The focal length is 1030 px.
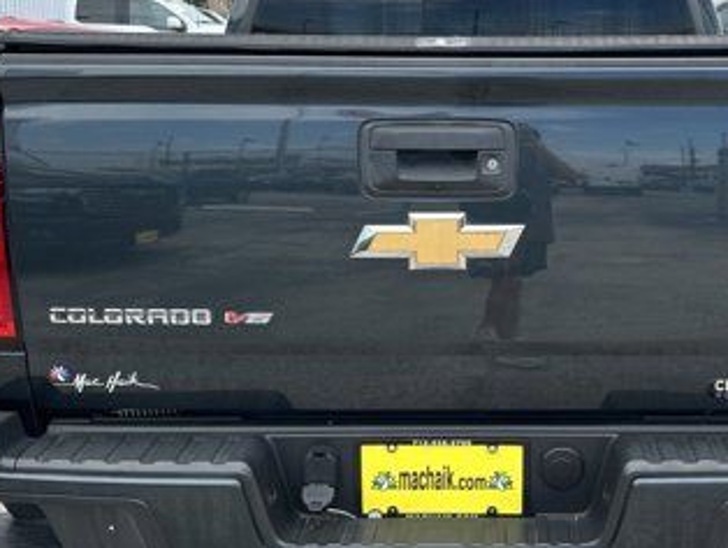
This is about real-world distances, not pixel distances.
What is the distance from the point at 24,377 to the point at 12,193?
40cm

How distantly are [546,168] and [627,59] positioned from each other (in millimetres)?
278

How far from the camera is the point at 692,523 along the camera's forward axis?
2.04 meters

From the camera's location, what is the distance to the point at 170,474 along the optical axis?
2141mm

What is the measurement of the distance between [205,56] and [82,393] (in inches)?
30.3

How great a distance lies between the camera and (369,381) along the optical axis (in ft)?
7.24

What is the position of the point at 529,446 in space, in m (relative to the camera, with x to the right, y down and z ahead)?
(0.36, 0.37, 2.18)

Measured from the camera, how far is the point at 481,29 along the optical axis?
11.1 feet

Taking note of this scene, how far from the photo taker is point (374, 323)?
7.02ft

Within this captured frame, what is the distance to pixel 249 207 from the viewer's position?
212 cm

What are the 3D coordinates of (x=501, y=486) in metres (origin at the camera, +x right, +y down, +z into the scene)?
(0.30, 0.46, 2.21)

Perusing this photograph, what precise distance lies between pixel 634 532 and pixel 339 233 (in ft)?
2.83

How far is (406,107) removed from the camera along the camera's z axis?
2.07 meters

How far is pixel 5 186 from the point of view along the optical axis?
217 cm

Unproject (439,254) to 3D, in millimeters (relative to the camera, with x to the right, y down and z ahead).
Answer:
(154, -40, 2073)

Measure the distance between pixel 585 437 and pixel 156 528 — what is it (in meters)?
0.91

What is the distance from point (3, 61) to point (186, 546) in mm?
1053

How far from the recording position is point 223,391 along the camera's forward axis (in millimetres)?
2253
